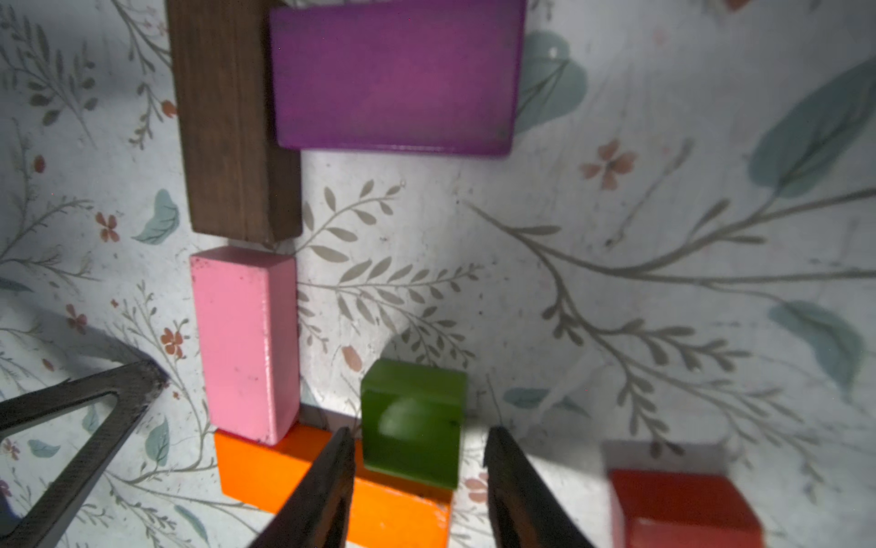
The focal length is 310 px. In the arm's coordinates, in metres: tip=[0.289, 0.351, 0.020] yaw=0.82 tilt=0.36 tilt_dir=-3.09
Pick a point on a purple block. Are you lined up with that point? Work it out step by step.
Purple block: pixel (399, 75)
Where the gripper would land: (426, 443)
Error right in the picture ≈ -0.004 m
Error up in the picture ≈ 0.094 m
Picture right, in the arm's axes = (cos(yaw), sin(yaw)) = (cos(0.82), sin(0.82)) = (0.682, 0.731)
Picture up, in the arm's axes = (-sin(yaw), cos(yaw)) = (-0.731, 0.682)
Move = error right × picture right + error up × picture up = -0.004 × (0.682, 0.731) + 0.094 × (-0.731, 0.682) = (-0.071, 0.061) m
Target = tip + move = (0.289, 0.351) + (-0.071, 0.061) = (0.218, 0.412) m
Length of the move = √((-0.071)² + 0.061²) = 0.094 m
Lined up (within 0.02 m)? 0.094 ≥ 0.02, so no
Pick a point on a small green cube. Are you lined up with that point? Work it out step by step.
Small green cube: pixel (412, 396)
Where the gripper would land: (426, 443)
Error right in the picture ≈ -0.002 m
Error up in the picture ≈ 0.018 m
Picture right, in the arm's axes = (cos(yaw), sin(yaw)) = (cos(0.82), sin(0.82)) = (0.682, 0.731)
Picture up, in the arm's axes = (-sin(yaw), cos(yaw)) = (-0.731, 0.682)
Move = error right × picture right + error up × picture up = -0.002 × (0.682, 0.731) + 0.018 × (-0.731, 0.682) = (-0.015, 0.011) m
Target = tip + move = (0.289, 0.351) + (-0.015, 0.011) = (0.274, 0.362) m
Length of the move = √((-0.015)² + 0.011²) = 0.019 m
Lined up (within 0.02 m)? 0.019 < 0.02, so yes
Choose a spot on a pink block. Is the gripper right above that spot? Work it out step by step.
Pink block: pixel (242, 280)
Where the gripper would land: (426, 443)
Error right in the picture ≈ -0.056 m
Error up in the picture ≈ 0.047 m
Picture right, in the arm's axes = (cos(yaw), sin(yaw)) = (cos(0.82), sin(0.82)) = (0.682, 0.731)
Picture up, in the arm's axes = (-sin(yaw), cos(yaw)) = (-0.731, 0.682)
Move = error right × picture right + error up × picture up = -0.056 × (0.682, 0.731) + 0.047 × (-0.731, 0.682) = (-0.073, -0.009) m
Target = tip + move = (0.289, 0.351) + (-0.073, -0.009) = (0.216, 0.342) m
Length of the move = √((-0.073)² + (-0.009)²) = 0.074 m
Lined up (within 0.02 m)? 0.074 ≥ 0.02, so no
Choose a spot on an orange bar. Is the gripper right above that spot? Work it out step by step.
Orange bar: pixel (399, 510)
Where the gripper would land: (426, 443)
Error right in the picture ≈ -0.008 m
Error up in the picture ≈ -0.022 m
Picture right, in the arm's axes = (cos(yaw), sin(yaw)) = (cos(0.82), sin(0.82)) = (0.682, 0.731)
Picture up, in the arm's axes = (-sin(yaw), cos(yaw)) = (-0.731, 0.682)
Move = error right × picture right + error up × picture up = -0.008 × (0.682, 0.731) + (-0.022) × (-0.731, 0.682) = (0.011, -0.021) m
Target = tip + move = (0.289, 0.351) + (0.011, -0.021) = (0.300, 0.330) m
Length of the move = √(0.011² + (-0.021)²) = 0.024 m
Lined up (within 0.02 m)? 0.024 ≥ 0.02, so no
